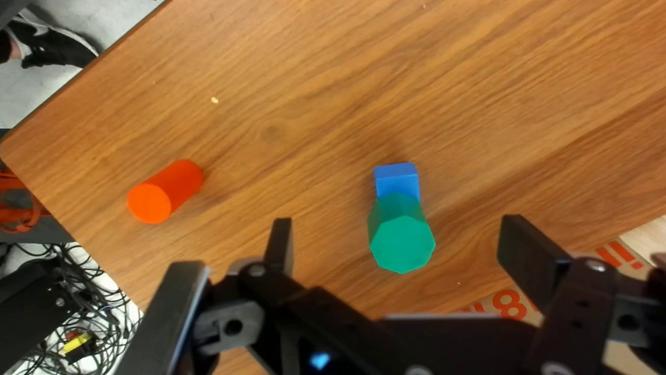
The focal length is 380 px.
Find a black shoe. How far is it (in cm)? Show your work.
Location: (59, 47)
Endpoints: (40, 66), (59, 27)
Size in the image = √((59 - 40)² + (66 - 27)²) = 43 px
Actual size ≈ 10.6 cm
Depth = focal length × actual size / size in the image = 380 × 10.6 / 43 = 93.7 cm
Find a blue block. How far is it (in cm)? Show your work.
Location: (396, 176)
Endpoints: (375, 186), (418, 181)
Size in the image = √((418 - 375)² + (186 - 181)²) = 43 px
Actual size ≈ 2.9 cm
Depth = focal length × actual size / size in the image = 380 × 2.9 / 43 = 25.6 cm
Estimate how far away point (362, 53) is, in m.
0.278
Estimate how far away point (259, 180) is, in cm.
31.7
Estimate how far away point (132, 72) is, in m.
0.295
